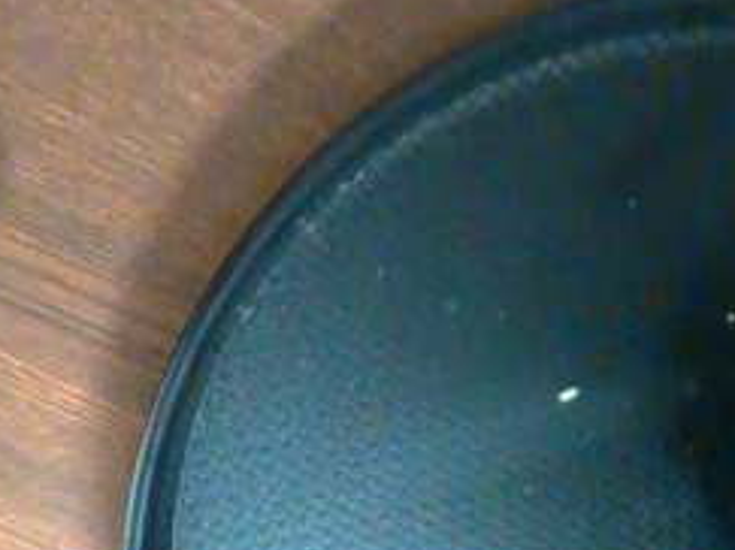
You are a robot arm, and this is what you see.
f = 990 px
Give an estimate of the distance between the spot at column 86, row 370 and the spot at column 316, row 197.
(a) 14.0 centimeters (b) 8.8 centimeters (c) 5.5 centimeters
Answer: (b) 8.8 centimeters
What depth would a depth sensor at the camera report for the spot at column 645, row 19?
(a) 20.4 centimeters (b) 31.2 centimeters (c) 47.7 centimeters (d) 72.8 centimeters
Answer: (b) 31.2 centimeters
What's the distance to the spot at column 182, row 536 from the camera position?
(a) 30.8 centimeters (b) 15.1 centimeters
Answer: (a) 30.8 centimeters
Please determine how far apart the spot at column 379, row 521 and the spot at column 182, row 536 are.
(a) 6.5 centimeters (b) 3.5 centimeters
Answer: (a) 6.5 centimeters
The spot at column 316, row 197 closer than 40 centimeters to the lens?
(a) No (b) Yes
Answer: (b) Yes
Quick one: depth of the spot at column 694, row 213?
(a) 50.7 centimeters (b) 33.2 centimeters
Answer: (b) 33.2 centimeters
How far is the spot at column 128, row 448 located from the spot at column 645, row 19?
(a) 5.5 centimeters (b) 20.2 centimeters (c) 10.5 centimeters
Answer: (b) 20.2 centimeters
